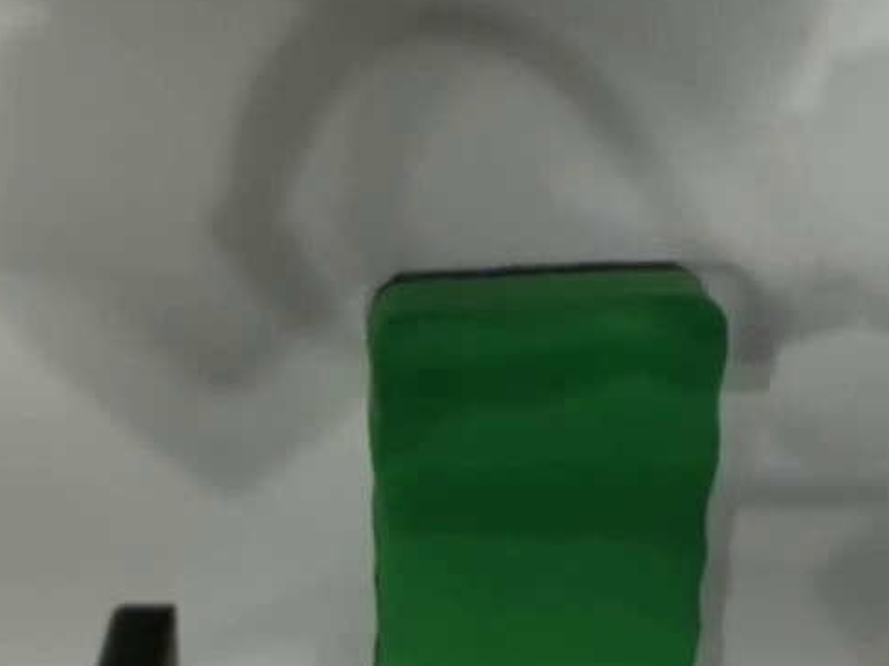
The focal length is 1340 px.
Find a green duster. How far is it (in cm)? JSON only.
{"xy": [537, 556], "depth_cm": 22.1}
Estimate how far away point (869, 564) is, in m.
0.243
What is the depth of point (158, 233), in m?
0.219
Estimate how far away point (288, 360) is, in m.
0.228
